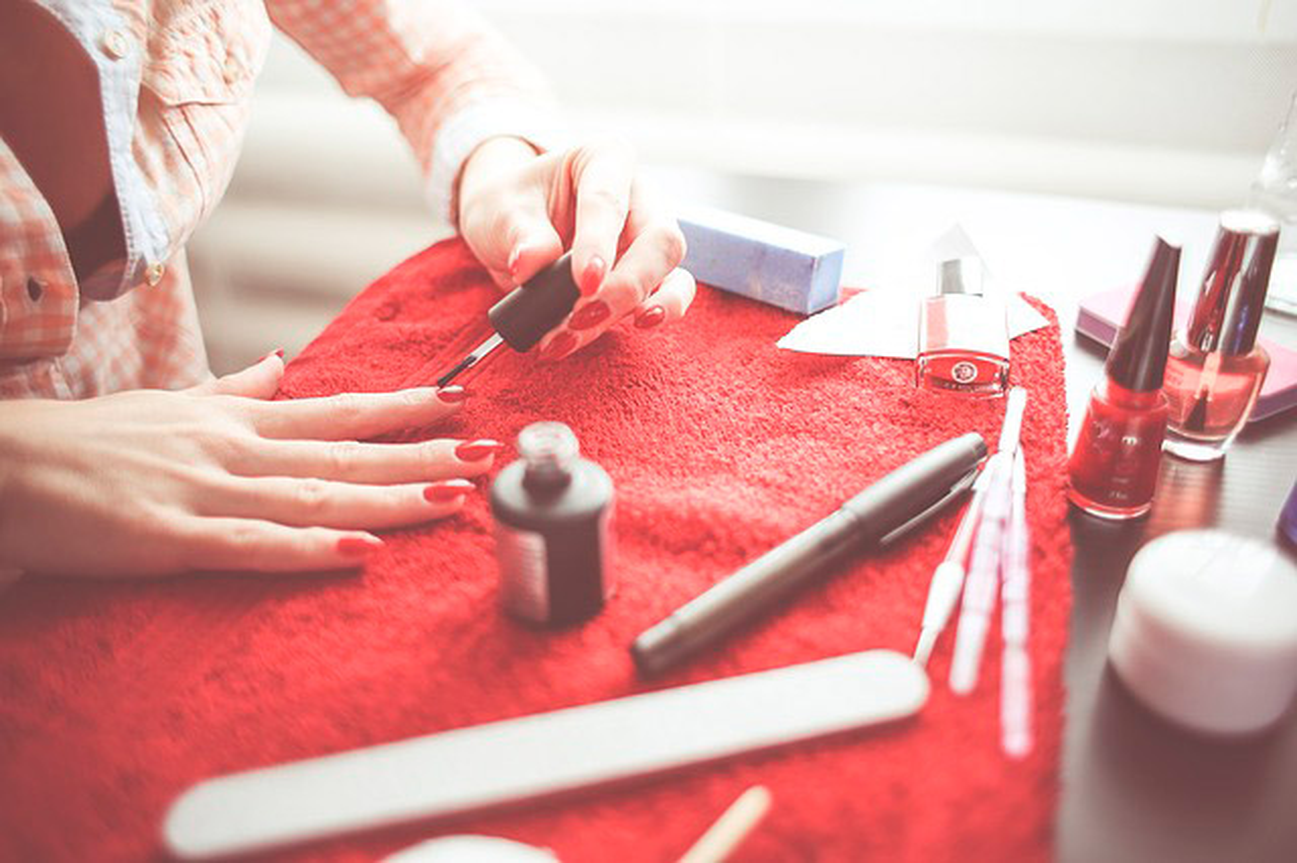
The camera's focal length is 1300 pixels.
the red nail polish bottle located at [1129, 404] observed depth (mm)	364
the bottle with silver cap located at [1223, 341] observed depth (mm)	384
the purple box located at [763, 260] observed depth (mm)	482
the nail polish bottle cap located at [1148, 325] observed depth (mm)	356
the black nail polish bottle located at [552, 529] observed depth (mm)	320
